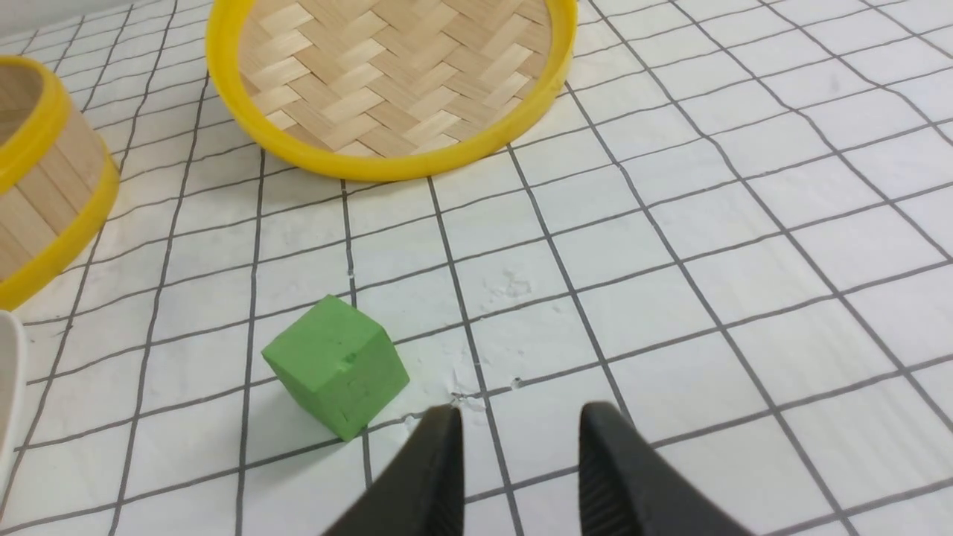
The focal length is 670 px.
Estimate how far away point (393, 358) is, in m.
0.258
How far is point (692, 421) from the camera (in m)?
0.237
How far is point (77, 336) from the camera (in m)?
0.332
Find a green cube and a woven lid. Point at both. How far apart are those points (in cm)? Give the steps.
Green cube: at (336, 364), depth ≈ 23.9 cm
Woven lid: at (386, 74), depth ≈ 42.2 cm
Gap across the image ≈ 15.9 cm
Depth gap = 42.2 - 23.9 = 18.3 cm
Straight-line distance = √(gap across the image² + depth gap²) = √(15.9² + 18.3²) = 24.2 cm
